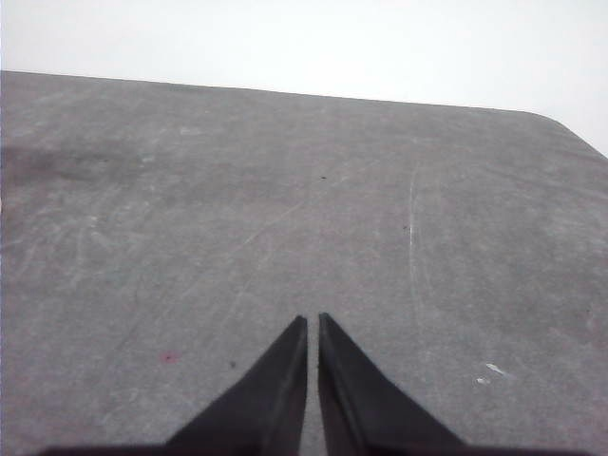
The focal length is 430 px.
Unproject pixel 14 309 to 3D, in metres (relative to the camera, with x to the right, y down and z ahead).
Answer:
(-0.185, 0.051, 0.267)

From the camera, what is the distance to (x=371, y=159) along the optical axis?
504 millimetres

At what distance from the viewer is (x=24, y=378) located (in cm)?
22.8

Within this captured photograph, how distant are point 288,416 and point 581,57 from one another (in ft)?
2.527

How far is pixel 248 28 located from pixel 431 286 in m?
0.506

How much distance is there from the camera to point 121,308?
10.85 inches

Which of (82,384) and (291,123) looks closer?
(82,384)

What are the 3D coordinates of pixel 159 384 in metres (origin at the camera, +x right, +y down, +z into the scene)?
(-0.082, 0.085, 0.232)

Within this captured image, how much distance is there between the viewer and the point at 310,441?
213mm

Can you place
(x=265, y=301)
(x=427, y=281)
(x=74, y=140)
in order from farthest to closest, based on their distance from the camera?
1. (x=74, y=140)
2. (x=427, y=281)
3. (x=265, y=301)

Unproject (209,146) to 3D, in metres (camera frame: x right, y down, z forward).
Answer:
(-0.119, -0.092, 0.496)

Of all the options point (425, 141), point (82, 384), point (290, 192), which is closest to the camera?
point (82, 384)

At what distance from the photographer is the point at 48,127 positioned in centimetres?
50.1

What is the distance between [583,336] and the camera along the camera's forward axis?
288 mm

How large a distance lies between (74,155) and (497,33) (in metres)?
0.597

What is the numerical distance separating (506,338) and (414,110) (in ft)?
1.533

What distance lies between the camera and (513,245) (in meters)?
0.374

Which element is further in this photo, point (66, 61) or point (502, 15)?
point (66, 61)

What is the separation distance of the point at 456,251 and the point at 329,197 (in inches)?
5.10

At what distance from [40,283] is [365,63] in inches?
21.58

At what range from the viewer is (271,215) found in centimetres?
38.3

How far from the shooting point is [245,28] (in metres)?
0.645

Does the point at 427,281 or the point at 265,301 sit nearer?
the point at 265,301
